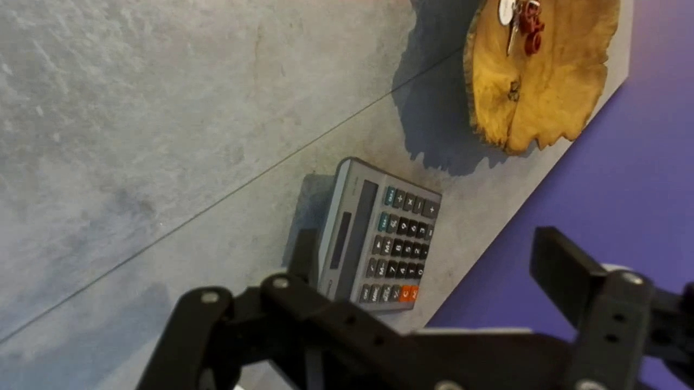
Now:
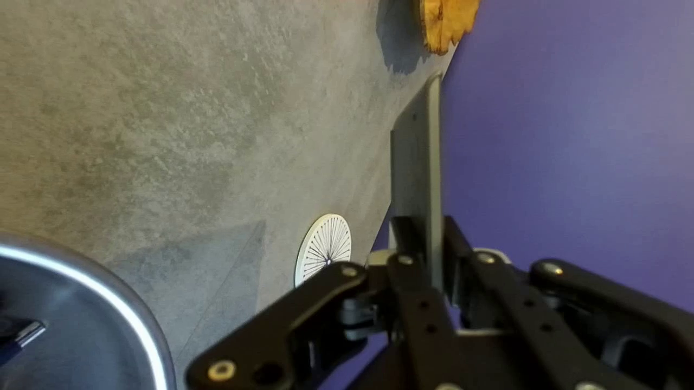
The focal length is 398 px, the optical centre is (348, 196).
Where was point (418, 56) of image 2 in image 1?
[480, 156]
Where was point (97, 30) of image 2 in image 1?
out of view
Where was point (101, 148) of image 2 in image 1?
out of view
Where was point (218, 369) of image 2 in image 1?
on the gripper
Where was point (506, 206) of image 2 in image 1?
out of view
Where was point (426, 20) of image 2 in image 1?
[479, 90]
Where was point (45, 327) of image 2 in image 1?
out of view
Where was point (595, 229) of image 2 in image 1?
out of view
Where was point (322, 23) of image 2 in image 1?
[251, 38]
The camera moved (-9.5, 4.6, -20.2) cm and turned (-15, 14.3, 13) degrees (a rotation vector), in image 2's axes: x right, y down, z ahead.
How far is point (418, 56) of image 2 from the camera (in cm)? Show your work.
Match in image 1: (480, 156)
Lens distortion: small
Without the rotation = (480, 156) rotated by (15, -14.3, -13) degrees = (357, 31)
Disparity in x = 357 − 418 = -61 px
Pixels from centre = 357 − 348 = 9 px
Depth = (focal length × move right − pixels from centre × move ahead) ÷ disparity = (398 × (-9.5) − 9 × (-20.2)) ÷ (-61) = (-3781 − (-181.8)) ÷ (-61) = -3599.2 ÷ (-61) = 59.0 cm
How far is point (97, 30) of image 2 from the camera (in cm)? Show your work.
Match in image 1: out of view, so can't triangulate
Depth by eye ≈ 19.3 cm
